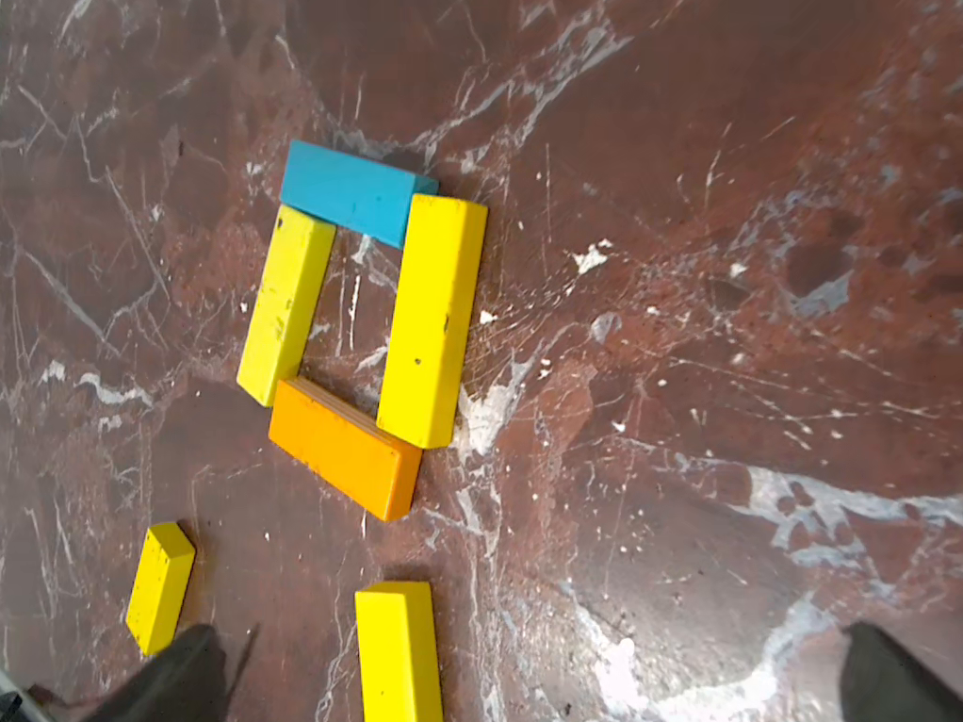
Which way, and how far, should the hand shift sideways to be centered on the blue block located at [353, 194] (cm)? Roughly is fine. left 8 cm
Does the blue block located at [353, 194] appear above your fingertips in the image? yes
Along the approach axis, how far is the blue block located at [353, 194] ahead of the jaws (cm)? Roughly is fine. 20 cm
